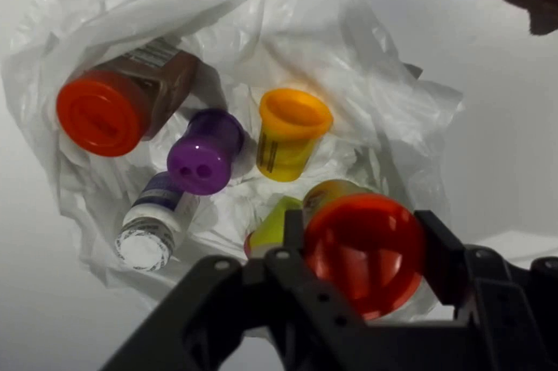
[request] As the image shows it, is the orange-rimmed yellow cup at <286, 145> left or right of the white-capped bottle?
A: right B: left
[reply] A: right
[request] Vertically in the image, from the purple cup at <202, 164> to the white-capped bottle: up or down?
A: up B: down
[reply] B: down
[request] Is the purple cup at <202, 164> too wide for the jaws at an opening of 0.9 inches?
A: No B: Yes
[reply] B: Yes
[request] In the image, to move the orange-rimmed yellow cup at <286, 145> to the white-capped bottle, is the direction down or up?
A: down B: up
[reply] A: down
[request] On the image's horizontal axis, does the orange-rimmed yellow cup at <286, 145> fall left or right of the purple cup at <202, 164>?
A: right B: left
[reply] A: right
